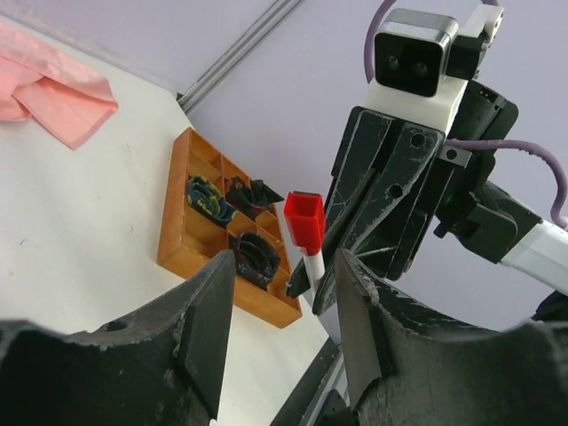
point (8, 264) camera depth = 0.302m.
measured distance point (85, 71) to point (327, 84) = 0.497m.
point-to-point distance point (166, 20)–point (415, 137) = 0.678m.
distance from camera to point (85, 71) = 0.533m.
